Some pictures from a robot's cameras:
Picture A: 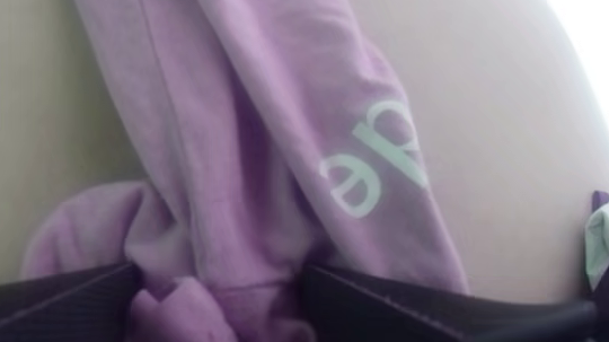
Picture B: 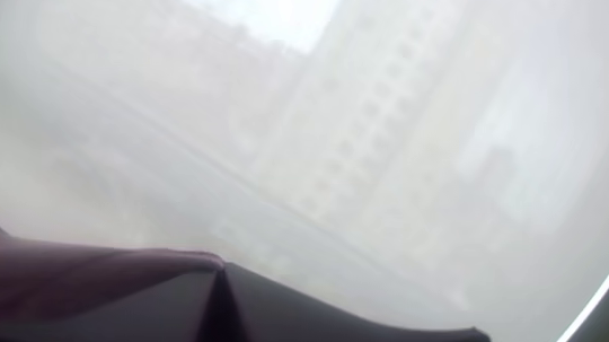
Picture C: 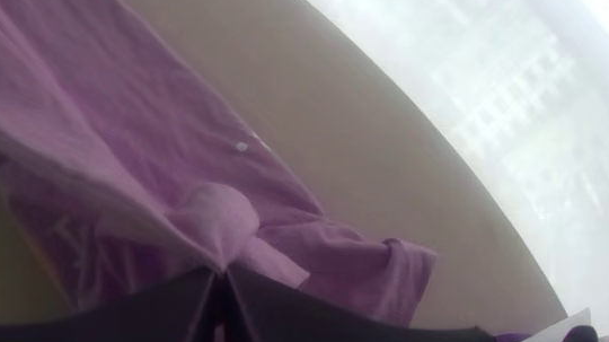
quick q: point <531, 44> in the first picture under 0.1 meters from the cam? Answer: no
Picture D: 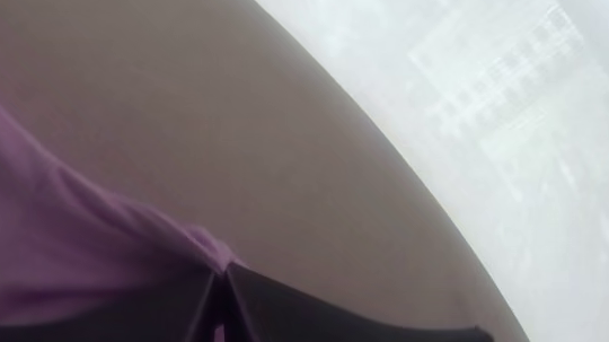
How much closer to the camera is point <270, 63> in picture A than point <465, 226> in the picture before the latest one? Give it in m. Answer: 0.214 meters
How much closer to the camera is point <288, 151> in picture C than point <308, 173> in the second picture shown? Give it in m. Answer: 0.288 meters
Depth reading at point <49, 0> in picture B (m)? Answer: 0.505 meters
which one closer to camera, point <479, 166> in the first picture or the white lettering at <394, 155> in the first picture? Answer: the white lettering at <394, 155> in the first picture
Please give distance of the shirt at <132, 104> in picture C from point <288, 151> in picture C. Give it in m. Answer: 0.113 meters
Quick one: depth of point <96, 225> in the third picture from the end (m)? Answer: 0.594 meters
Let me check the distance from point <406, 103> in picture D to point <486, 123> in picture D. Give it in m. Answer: 0.094 meters
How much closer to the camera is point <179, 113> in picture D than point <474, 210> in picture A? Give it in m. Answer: 0.040 meters
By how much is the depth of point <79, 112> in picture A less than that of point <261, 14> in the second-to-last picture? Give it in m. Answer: 0.215 meters
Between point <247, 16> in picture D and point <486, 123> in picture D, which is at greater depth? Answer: point <486, 123> in picture D
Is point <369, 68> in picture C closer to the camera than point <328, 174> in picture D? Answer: no
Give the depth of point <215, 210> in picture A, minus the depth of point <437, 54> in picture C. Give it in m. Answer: -0.367 meters
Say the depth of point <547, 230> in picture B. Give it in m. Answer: 0.561 meters
